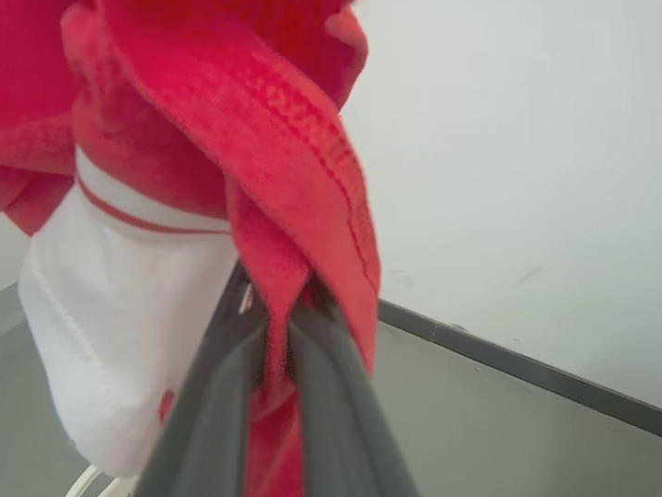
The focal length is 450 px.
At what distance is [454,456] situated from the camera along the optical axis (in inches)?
26.89

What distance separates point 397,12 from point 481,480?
0.646 m

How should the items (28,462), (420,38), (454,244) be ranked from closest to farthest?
(28,462) → (420,38) → (454,244)

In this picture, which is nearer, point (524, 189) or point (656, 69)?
point (656, 69)

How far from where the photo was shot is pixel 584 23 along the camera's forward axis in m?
0.568

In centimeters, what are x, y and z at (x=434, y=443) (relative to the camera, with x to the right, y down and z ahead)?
(15.1, 28.9, 69.7)

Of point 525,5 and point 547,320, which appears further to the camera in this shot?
point 547,320

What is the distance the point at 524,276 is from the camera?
72.0 cm

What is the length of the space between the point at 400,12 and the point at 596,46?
0.234m

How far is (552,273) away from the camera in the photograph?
2.291 ft

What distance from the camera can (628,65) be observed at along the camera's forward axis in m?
0.565

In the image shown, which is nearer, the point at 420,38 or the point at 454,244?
the point at 420,38

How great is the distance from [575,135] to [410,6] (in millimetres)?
264

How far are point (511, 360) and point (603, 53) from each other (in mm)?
452

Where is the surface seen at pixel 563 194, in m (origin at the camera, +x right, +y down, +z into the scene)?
(0.296, -0.069, 0.650)

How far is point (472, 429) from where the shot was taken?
725 mm

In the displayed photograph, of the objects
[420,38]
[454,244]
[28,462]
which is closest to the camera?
[28,462]

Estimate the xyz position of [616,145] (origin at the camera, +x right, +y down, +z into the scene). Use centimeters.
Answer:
(33.2, -12.1, 60.2)

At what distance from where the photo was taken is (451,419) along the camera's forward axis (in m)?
0.736

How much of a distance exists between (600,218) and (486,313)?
0.215m

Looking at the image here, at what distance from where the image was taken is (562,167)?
639 mm

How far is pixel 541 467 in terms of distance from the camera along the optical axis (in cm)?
68.0

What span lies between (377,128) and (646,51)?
323 mm
